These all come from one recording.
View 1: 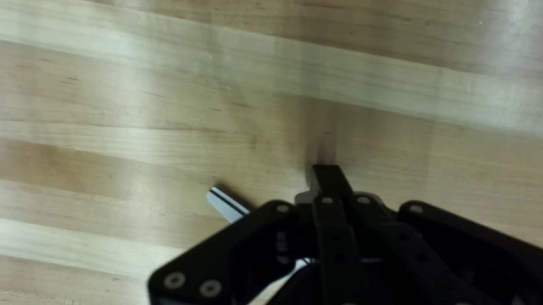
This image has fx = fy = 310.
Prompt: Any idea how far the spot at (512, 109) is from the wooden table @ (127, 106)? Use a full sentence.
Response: As the crow flies, the spot at (512, 109) to the wooden table @ (127, 106) is 20.5 cm.

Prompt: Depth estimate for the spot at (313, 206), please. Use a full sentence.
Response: Seen from the camera, the spot at (313, 206) lies at a depth of 12.2 cm.

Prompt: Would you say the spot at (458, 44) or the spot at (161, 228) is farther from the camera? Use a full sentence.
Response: In this photo, of the spot at (458, 44) and the spot at (161, 228), the more distant one is the spot at (161, 228).

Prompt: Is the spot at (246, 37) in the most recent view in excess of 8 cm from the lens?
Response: Yes.

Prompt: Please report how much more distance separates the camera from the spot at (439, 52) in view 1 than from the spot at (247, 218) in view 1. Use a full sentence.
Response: The depth gap between the spot at (247, 218) in view 1 and the farther spot at (439, 52) in view 1 is 4.6 cm.

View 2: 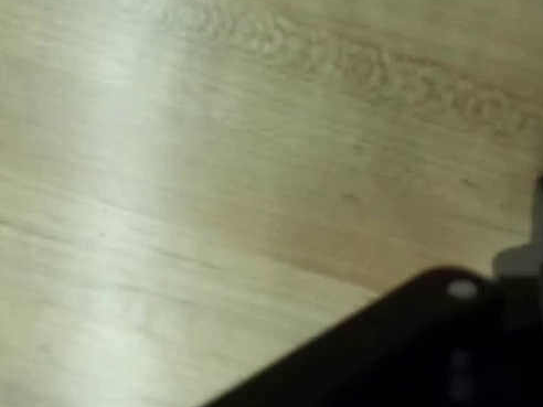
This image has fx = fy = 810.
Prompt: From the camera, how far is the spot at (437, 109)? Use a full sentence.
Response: The spot at (437, 109) has a depth from the camera of 16.6 cm.

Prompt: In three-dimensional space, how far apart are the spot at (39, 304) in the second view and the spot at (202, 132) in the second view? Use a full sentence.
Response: The estimated distance from the spot at (202, 132) in the second view to the spot at (39, 304) in the second view is 6.1 cm.

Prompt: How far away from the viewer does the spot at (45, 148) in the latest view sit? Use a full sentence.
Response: Relative to the camera, the spot at (45, 148) in the latest view sits at a depth of 19.5 cm.

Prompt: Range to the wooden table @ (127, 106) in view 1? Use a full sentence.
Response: The estimated depth of the wooden table @ (127, 106) in view 1 from the camera is 16.8 cm.

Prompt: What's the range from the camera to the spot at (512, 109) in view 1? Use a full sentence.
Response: The spot at (512, 109) in view 1 is at a depth of 16.4 cm.

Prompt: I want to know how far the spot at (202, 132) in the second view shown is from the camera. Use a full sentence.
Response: The spot at (202, 132) in the second view shown has a depth from the camera of 18.3 cm.

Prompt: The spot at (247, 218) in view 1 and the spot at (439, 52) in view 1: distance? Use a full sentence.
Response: The direct distance between the spot at (247, 218) in view 1 and the spot at (439, 52) in view 1 works out to 12.8 cm.

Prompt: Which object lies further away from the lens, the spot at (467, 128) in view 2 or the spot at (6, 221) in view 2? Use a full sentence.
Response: Comparing the spot at (467, 128) in view 2 with the spot at (6, 221) in view 2, the object at greater depth is the spot at (6, 221) in view 2.

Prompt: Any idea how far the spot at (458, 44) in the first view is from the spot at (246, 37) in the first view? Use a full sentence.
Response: The straight-line distance between the spot at (458, 44) in the first view and the spot at (246, 37) in the first view is 10.7 cm.

